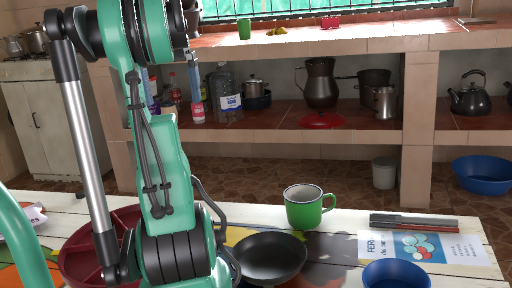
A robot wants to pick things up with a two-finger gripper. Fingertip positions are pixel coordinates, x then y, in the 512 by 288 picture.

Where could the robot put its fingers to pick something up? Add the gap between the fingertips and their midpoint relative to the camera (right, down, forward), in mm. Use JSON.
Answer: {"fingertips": [[417, 215], [425, 237]], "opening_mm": 70, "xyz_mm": [290, 144, 716]}

